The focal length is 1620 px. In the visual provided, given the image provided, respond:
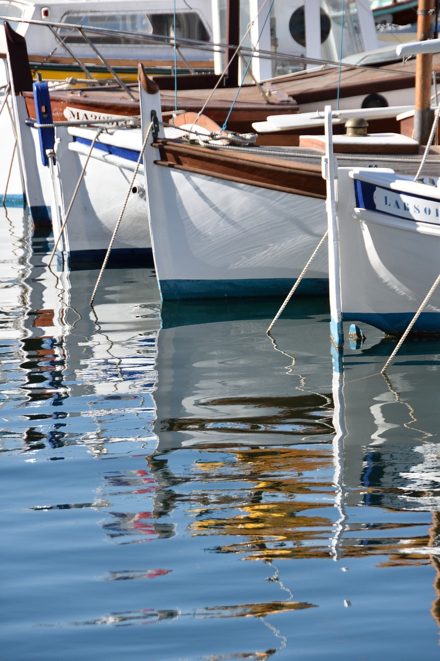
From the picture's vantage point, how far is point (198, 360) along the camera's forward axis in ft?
39.7

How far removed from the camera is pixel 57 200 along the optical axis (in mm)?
19937

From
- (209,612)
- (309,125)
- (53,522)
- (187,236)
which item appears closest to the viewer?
(209,612)

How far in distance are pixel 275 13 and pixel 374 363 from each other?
1324cm

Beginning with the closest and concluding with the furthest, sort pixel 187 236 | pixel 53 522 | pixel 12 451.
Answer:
pixel 53 522
pixel 12 451
pixel 187 236

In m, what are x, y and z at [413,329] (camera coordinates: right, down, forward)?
(1.51, -0.01, 12.65)

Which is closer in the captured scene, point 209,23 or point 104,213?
point 104,213

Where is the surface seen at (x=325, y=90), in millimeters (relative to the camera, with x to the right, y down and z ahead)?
(1324, -3001, 20344)

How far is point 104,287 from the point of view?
1755cm

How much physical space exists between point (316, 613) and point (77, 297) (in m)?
11.4

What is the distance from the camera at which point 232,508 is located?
7.00 meters

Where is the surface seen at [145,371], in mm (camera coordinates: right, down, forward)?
(-529, 289, 11578)

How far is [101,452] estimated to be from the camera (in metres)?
8.45

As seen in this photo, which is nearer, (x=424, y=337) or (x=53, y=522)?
(x=53, y=522)

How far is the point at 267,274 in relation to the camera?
14766 millimetres

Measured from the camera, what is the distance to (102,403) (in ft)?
33.3

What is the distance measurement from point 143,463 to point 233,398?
84.7 inches

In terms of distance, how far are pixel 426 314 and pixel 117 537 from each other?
6.28 m

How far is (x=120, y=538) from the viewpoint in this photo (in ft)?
21.3

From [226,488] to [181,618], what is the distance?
6.72ft

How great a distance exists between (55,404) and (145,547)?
3.90m

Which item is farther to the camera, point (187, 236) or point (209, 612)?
point (187, 236)

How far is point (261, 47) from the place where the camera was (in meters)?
23.4
